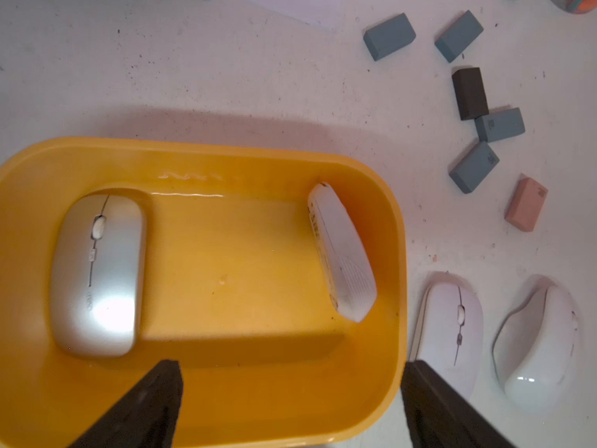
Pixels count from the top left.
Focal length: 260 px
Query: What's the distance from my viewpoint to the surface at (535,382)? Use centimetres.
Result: 22.9 centimeters
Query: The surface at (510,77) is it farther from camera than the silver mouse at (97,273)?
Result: Yep
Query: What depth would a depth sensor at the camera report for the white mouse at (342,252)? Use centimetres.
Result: 17.5 centimeters
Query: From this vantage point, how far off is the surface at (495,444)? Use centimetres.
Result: 6.3 centimeters
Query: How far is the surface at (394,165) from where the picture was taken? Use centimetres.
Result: 24.8 centimeters
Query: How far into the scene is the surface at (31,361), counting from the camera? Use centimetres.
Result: 16.8 centimeters
